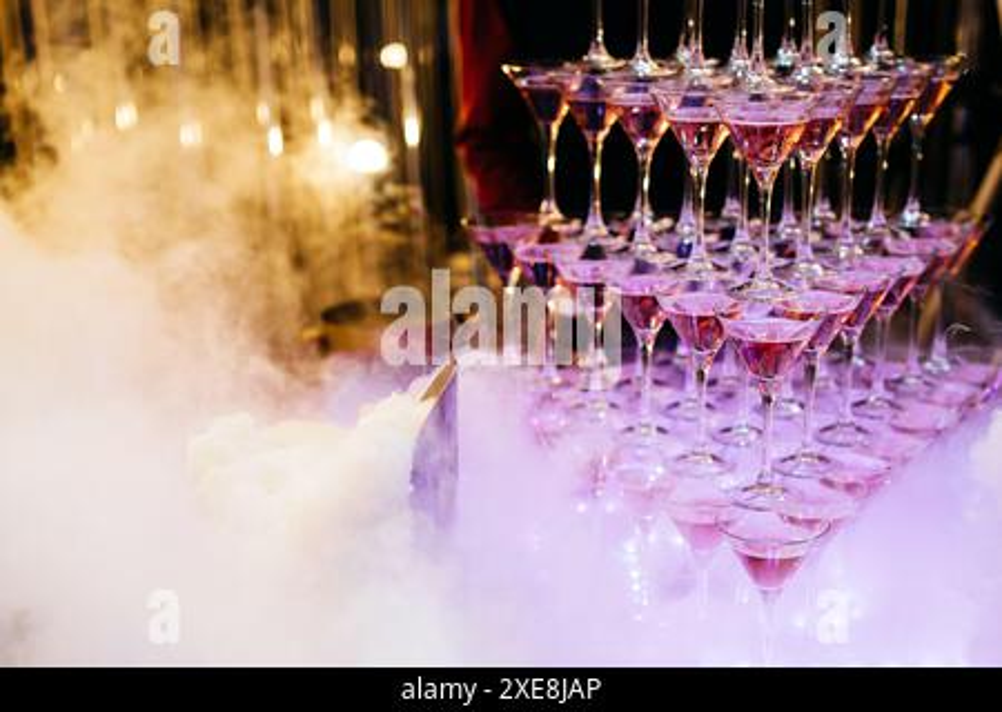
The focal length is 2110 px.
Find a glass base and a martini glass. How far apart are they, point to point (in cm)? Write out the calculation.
Glass base: at (762, 290), depth ≈ 161.1 cm
Martini glass: at (764, 156), depth ≈ 165.4 cm
Difference across the image ≈ 10.7 cm
Depth difference = 165.4 − 161.1 = 4.3 cm
Total distance = √(difference across the image² + depth difference²) = √(10.7² + 4.3²) = 11.5 cm
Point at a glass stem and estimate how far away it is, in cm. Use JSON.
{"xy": [847, 205], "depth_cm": 185.3}
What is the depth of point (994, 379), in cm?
194.0
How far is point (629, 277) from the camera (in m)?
1.777
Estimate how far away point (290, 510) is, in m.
1.529
